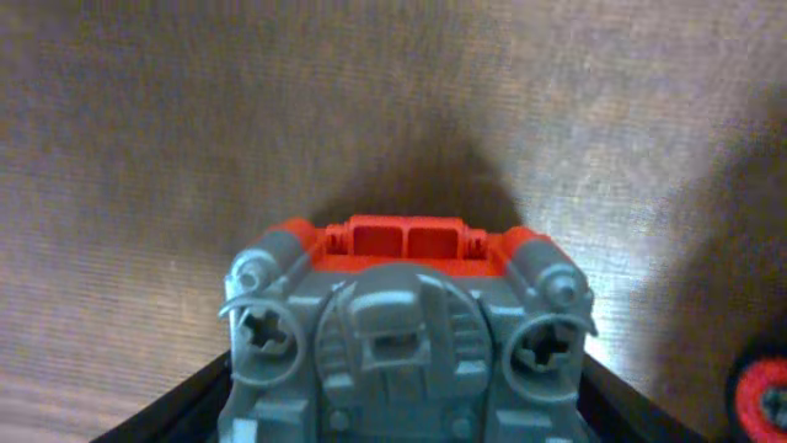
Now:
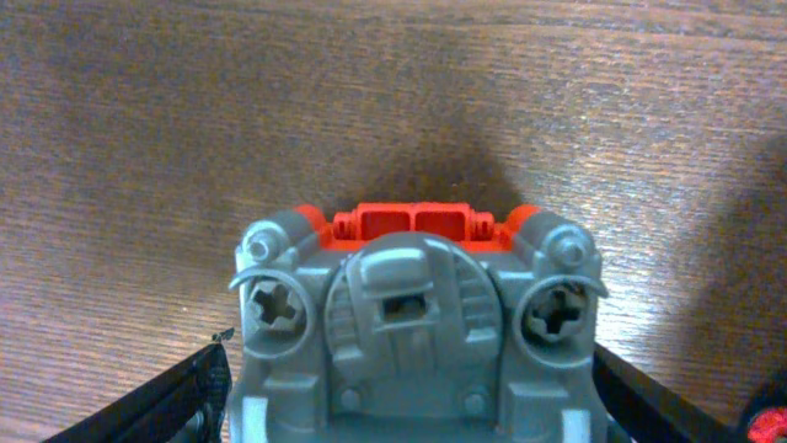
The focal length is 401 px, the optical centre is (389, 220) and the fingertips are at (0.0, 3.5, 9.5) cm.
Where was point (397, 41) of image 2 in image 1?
out of view
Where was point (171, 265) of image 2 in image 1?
[157, 220]
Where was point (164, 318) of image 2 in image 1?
[152, 277]
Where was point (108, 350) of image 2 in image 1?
[97, 307]
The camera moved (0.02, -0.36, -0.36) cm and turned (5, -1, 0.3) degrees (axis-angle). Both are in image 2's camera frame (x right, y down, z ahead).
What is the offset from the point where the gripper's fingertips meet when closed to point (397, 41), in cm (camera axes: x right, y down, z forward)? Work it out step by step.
In image 1: out of view, so can't triangulate
Depth by eye ≈ 10.7 cm
Right of the camera = (x - centre x) * depth / focal length = (397 - 389) * 10.7 / 401 = 0.2 cm
Down from the camera = (y - centre y) * depth / focal length = (41 - 220) * 10.7 / 401 = -4.8 cm
From the fingertips = (right, down, depth) - fingertips = (0.2, -4.8, 10.7) - (0.0, 3.5, 9.5) = (0.2, -8.3, 1.2) cm
Is that point where the fingertips would close? no
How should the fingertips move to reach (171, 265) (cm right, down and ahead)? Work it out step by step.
In image 1: (157, 220)
Lens distortion: small
Without the rotation = (157, 220) rotated by (-5, 1, -0.3) degrees = (165, 256)
Shift in y = 256 - 265 = -9 px, too small to triangulate
Depth by eye ≈ 12.1 cm
Right of the camera = (x - centre x) * depth / focal length = (171 - 389) * 12.1 / 401 = -6.6 cm
Down from the camera = (y - centre y) * depth / focal length = (265 - 220) * 12.1 / 401 = 1.4 cm
From the fingertips = (right, down, depth) - fingertips = (-6.6, 1.4, 12.1) - (0.0, 3.5, 9.5) = (-6.6, -2.1, 2.6) cm
Is that point where the fingertips would close? no
